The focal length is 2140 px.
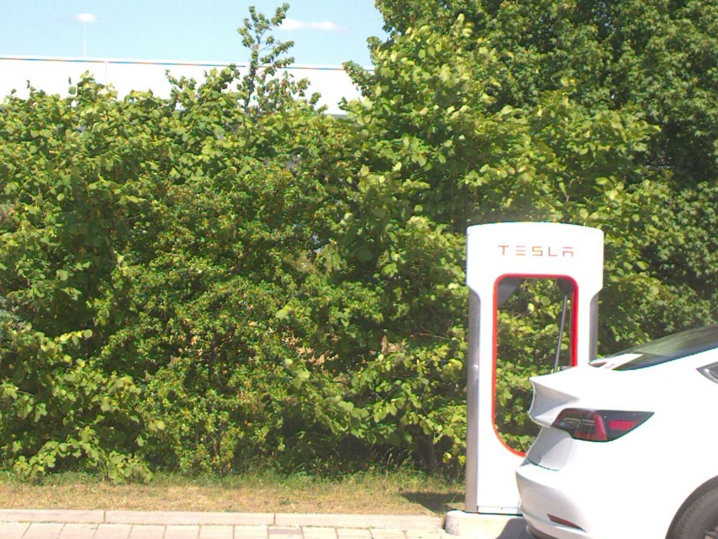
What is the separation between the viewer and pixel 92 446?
14613 millimetres

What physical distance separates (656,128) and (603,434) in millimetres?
7228

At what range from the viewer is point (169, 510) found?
1308 cm

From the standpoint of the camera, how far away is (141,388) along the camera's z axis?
47.5ft

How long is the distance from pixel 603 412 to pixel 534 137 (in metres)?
4.27

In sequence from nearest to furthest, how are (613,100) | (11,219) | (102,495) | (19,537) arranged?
(19,537)
(102,495)
(11,219)
(613,100)

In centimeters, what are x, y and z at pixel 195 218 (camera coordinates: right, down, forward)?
(-113, -35, 1476)

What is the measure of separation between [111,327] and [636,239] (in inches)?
149

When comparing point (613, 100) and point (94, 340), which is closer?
point (94, 340)

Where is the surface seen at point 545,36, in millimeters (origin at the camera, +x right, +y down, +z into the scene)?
(1518, -1876, 17462)

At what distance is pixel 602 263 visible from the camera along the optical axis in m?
12.6

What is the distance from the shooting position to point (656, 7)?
1701 centimetres

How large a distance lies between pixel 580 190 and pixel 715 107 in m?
1.86

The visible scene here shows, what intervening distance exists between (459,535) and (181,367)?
11.7 ft

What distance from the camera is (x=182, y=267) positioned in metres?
14.6

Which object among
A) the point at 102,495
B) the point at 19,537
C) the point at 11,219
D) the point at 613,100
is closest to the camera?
the point at 19,537

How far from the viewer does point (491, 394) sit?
14.9 metres

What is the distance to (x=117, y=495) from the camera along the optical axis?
13946 mm

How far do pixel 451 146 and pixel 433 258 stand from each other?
3.44ft

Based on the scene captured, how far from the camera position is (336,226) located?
49.5 ft

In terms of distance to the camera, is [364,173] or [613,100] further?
[613,100]

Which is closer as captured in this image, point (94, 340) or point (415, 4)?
point (94, 340)

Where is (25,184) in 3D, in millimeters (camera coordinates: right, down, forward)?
(-2323, -585, 14832)
